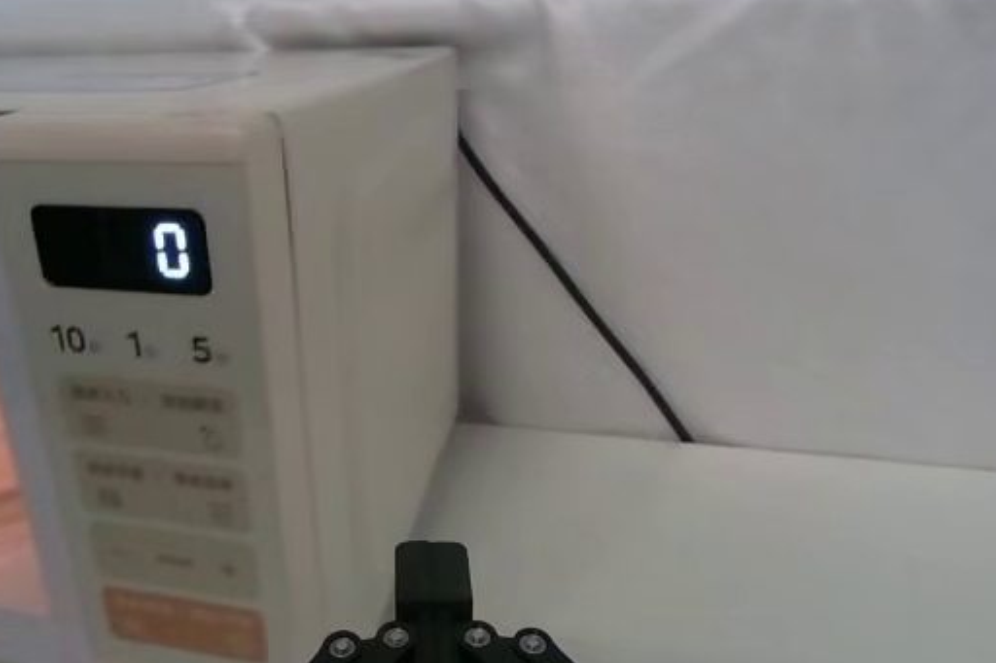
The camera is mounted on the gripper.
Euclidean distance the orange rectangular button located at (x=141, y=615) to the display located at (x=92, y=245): 5.1in.
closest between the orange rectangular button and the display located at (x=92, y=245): The display.
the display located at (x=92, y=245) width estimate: 0.9in.
